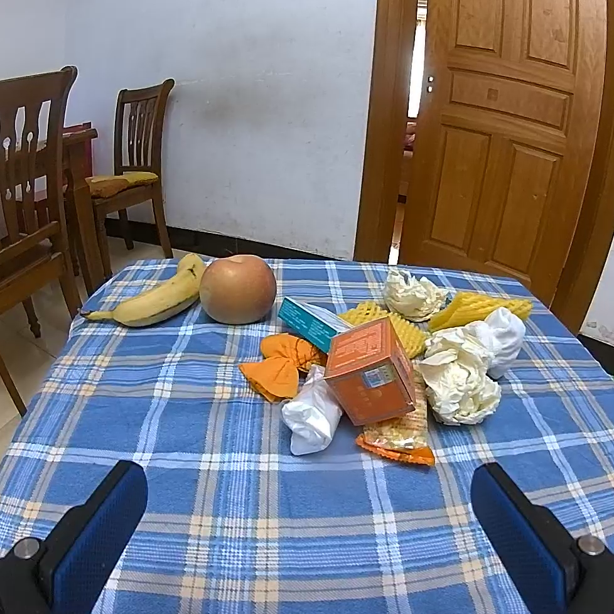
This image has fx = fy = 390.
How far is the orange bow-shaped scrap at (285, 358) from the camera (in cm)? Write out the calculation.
Actual span ~ 5.6 cm
Endpoints: (257, 391), (304, 339)
Span in pixels = sqrt((304 - 257)**2 + (391 - 339)**2) = 70 px
Depth = focal length * actual span / span in pixels = 390 * 5.6 / 70 = 31.2 cm
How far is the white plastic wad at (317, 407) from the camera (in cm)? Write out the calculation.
Actual span ~ 3.7 cm
Endpoints: (282, 417), (337, 403)
Span in pixels = sqrt((337 - 282)**2 + (417 - 403)**2) = 57 px
Depth = focal length * actual span / span in pixels = 390 * 3.7 / 57 = 25.3 cm
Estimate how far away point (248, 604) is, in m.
0.16
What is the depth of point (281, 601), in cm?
16.6
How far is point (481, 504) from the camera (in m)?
0.10
